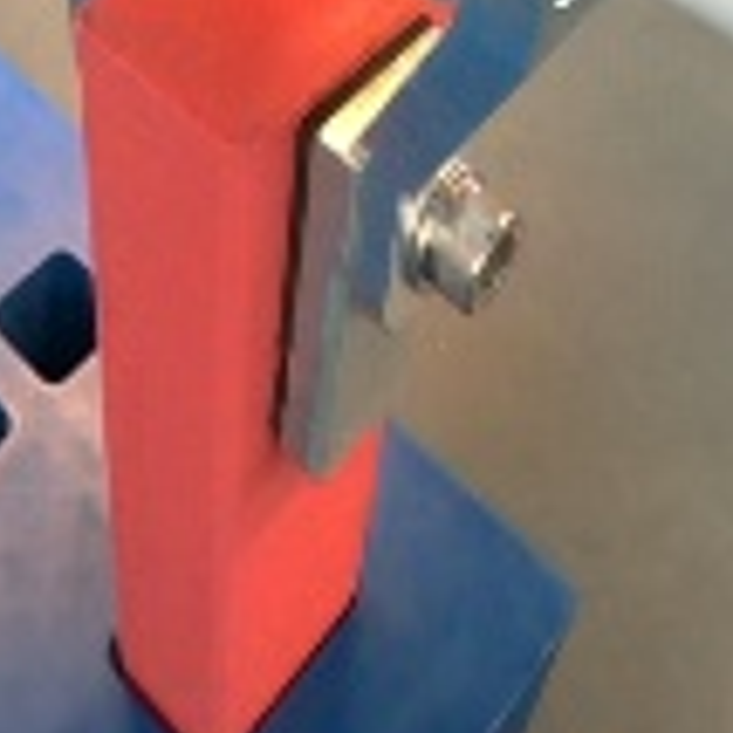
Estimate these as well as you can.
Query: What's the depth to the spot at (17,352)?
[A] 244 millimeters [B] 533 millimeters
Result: A
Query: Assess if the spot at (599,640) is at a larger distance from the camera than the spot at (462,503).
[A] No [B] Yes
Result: B
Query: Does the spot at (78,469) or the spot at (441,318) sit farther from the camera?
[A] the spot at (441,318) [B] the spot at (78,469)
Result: A
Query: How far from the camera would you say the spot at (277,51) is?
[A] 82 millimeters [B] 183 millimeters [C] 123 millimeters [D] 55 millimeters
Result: C
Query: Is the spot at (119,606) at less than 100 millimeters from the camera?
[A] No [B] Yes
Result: A
